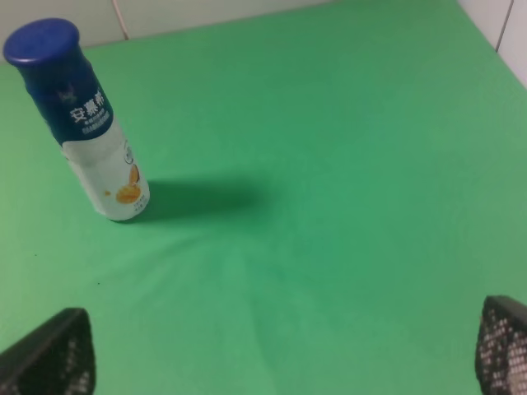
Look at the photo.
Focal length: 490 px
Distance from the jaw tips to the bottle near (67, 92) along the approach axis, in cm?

23.2

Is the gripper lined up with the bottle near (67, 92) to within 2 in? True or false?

false

